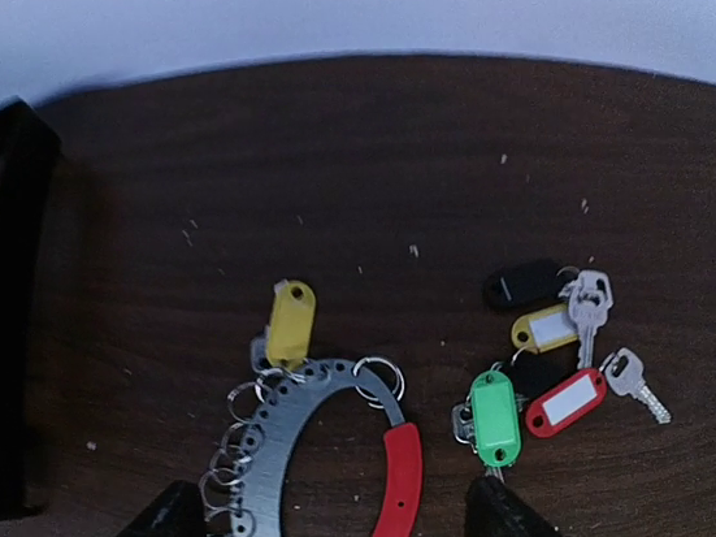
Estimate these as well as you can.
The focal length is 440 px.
<question>Panning which way, left or right, would bring the red clip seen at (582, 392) through the centre of the view before it exits?</question>
<answer>Right.</answer>
<question>Does a push to the left in the image carry the red clip away from or toward the yellow-tagged key seen at (293, 310)?</question>
<answer>Toward.</answer>
<question>Suppose the green tag seen at (493, 394) gets packed so it sits right over the yellow-tagged key seen at (293, 310). In the photo, does the green tag seen at (493, 394) move right or left?</question>
<answer>Left.</answer>
<question>Moving your eyes downward from the top of the picture, which do you hit first: the yellow-tagged key seen at (293, 310) or the green tag seen at (493, 394)?</question>
<answer>The yellow-tagged key.</answer>
<question>If the robot must leave behind whichever item appears nearer the bottom of the photo, which of the yellow-tagged key seen at (293, 310) or the red clip does it take?</question>
<answer>The yellow-tagged key.</answer>
